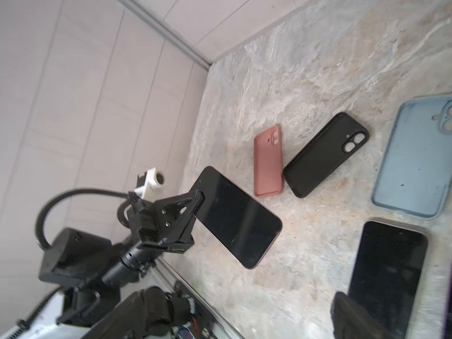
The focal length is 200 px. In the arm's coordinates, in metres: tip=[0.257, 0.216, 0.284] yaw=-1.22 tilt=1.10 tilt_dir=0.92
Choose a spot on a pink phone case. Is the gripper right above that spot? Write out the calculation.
Pink phone case: pixel (268, 161)
Going straight down, the gripper lands at: (375, 284)
Gap right in the image ≈ -0.155 m
Gap up in the image ≈ 0.238 m
Image right, in the arm's axes = (cos(yaw), sin(yaw)) = (cos(-1.22), sin(-1.22)) = (0.344, -0.939)
Image up, in the arm's axes = (-sin(yaw), cos(yaw)) = (0.939, 0.344)
Move = gap right · image right + gap up · image up = -0.155 · (0.344, -0.939) + 0.238 · (0.939, 0.344) = (0.170, 0.227) m
New position = tip + move = (0.257, 0.216) + (0.170, 0.227) = (0.427, 0.443) m
Length of the move = √(0.170² + 0.227²) = 0.284 m
Lined up (within 0.02 m)? 0.284 ≥ 0.02, so no
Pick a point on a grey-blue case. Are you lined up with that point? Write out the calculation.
Grey-blue case: pixel (431, 124)
Going straight down, the gripper lands at: (375, 284)
Gap right in the image ≈ 0.106 m
Gap up in the image ≈ 0.185 m
Image right, in the arm's axes = (cos(yaw), sin(yaw)) = (cos(-1.22), sin(-1.22)) = (0.344, -0.939)
Image up, in the arm's axes = (-sin(yaw), cos(yaw)) = (0.939, 0.344)
Move = gap right · image right + gap up · image up = 0.106 · (0.344, -0.939) + 0.185 · (0.939, 0.344) = (0.210, -0.036) m
New position = tip + move = (0.257, 0.216) + (0.210, -0.036) = (0.467, 0.180) m
Length of the move = √(0.210² + (-0.036)²) = 0.213 m
Lined up (within 0.02 m)? 0.213 ≥ 0.02, so no
